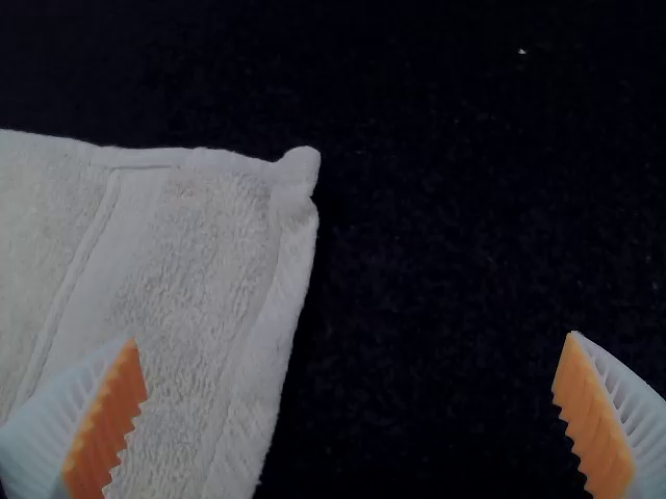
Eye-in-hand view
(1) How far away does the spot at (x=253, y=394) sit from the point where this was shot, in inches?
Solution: 5.9 inches
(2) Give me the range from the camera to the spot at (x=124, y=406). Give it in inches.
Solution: 4.4 inches
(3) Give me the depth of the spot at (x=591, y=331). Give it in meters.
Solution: 0.147 meters
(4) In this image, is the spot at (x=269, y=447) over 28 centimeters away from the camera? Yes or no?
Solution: no
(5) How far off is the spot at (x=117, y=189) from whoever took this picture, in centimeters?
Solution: 19.2 centimeters
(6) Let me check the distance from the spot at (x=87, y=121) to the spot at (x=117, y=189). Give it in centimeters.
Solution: 4.9 centimeters
